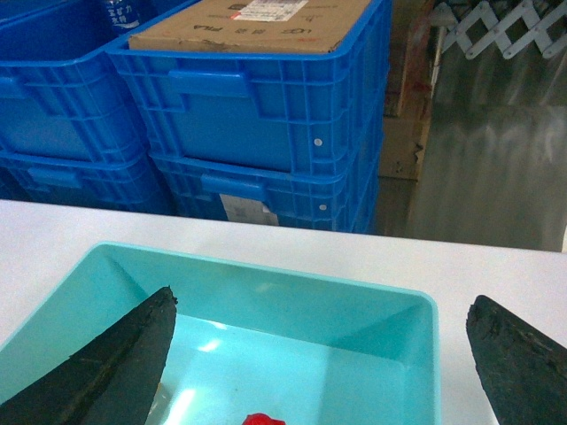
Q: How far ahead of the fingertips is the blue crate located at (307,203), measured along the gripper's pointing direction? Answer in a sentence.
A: The approach depth from the fingertips to the blue crate located at (307,203) is about 380 mm.
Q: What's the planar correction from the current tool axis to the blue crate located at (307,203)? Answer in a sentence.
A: To line the gripper up with the blue crate located at (307,203) in its own frame, it should move 14 mm right and 164 mm down.
